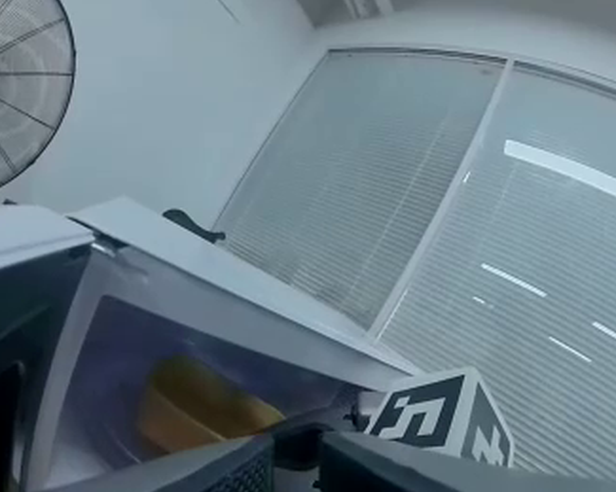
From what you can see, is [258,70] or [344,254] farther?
[258,70]

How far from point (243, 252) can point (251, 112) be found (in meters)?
0.859

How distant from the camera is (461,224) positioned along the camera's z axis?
96.2cm

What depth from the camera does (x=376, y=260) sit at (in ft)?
3.513

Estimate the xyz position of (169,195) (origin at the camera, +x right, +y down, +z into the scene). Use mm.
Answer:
(-730, -284, 1442)

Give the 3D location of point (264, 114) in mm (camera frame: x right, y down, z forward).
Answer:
(-257, -809, 1699)

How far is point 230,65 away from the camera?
1516mm

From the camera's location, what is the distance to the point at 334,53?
1.737m

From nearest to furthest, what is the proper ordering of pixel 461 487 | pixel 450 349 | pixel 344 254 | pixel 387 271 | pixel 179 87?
pixel 461 487 < pixel 450 349 < pixel 387 271 < pixel 344 254 < pixel 179 87

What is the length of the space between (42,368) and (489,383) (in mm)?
991

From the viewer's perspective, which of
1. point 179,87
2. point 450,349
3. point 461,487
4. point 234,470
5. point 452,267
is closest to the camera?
point 461,487

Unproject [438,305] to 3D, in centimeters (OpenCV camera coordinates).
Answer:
(43.8, 18.9, 89.3)

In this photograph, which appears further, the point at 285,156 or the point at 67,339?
the point at 285,156

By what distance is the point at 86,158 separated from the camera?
1.134 metres

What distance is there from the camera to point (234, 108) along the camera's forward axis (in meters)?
1.578

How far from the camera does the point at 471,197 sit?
98.3 centimetres

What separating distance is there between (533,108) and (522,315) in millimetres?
863

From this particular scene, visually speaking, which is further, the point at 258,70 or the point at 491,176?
the point at 258,70

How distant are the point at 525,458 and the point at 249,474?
3.233 ft

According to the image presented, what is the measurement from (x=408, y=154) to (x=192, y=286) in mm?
1224

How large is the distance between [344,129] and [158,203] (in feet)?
3.360

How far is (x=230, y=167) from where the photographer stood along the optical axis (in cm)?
162.7

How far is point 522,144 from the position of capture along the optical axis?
3.155 ft
